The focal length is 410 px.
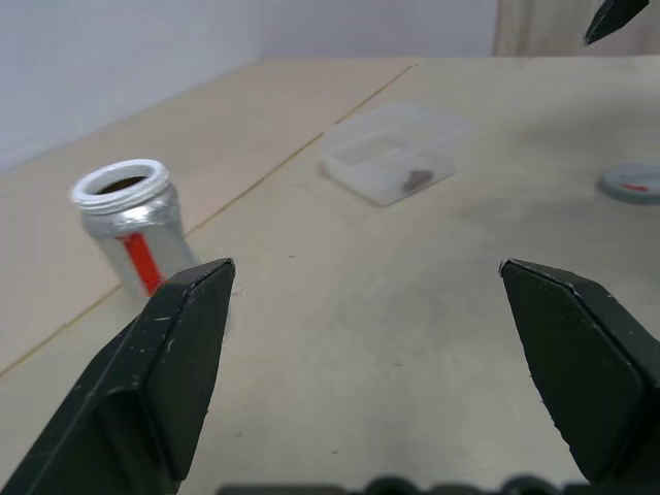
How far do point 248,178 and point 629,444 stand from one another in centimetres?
38.6

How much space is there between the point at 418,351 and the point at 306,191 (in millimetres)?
202

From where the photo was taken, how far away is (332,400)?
0.205 meters

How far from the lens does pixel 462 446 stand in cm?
17.9

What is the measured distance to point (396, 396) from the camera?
0.202 meters

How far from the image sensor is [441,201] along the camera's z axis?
1.092 ft

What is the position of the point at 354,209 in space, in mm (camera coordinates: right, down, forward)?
(18, -33, 341)

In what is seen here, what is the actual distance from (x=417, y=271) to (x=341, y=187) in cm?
13.2

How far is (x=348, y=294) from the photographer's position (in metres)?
0.264

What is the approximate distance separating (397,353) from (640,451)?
0.164m

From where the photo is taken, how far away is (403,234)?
12.02 inches

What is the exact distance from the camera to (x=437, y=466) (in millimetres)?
173

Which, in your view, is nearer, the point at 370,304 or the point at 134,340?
the point at 134,340

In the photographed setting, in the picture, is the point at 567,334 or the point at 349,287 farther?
the point at 349,287

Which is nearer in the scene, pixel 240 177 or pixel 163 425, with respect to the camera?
pixel 163 425

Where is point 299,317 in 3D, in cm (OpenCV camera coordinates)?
(-2.0, 4.3, 25.4)

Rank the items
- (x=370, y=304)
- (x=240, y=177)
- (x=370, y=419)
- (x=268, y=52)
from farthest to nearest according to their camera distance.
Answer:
(x=268, y=52), (x=240, y=177), (x=370, y=304), (x=370, y=419)

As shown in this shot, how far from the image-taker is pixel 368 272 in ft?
0.909

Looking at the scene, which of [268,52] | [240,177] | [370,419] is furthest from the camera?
[268,52]

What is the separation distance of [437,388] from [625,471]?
14.4cm

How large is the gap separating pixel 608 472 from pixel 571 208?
10.95 inches

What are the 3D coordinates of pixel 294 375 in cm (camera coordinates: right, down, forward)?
(-2.0, 6.9, 22.0)

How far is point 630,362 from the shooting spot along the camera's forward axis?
0.061 meters
